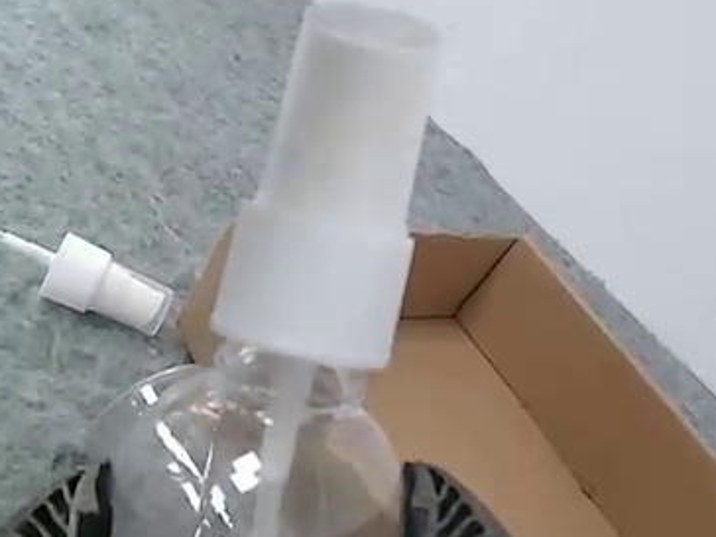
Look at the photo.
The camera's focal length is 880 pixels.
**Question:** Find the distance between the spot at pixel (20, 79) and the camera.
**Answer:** 38.3 centimeters

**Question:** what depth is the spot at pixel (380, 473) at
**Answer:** 12.5 centimeters

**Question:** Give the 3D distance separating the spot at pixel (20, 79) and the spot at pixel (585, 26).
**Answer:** 30.3 centimeters

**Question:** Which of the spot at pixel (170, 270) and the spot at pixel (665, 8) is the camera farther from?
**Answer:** the spot at pixel (665, 8)

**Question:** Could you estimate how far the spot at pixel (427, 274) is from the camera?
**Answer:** 37.1 centimeters

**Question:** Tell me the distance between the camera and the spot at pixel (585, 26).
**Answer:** 50.7 centimeters

